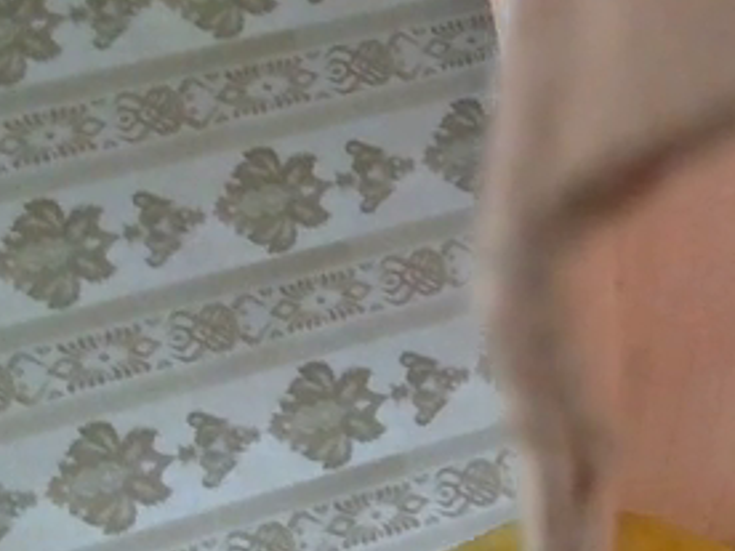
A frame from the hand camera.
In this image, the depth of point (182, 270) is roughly 68.4 centimeters.
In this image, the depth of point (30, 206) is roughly 68.4 centimeters.
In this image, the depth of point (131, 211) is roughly 68.4 centimeters.
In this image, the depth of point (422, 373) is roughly 68.4 centimeters.
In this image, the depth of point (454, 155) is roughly 68.4 centimeters.
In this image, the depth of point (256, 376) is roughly 68.4 centimeters.
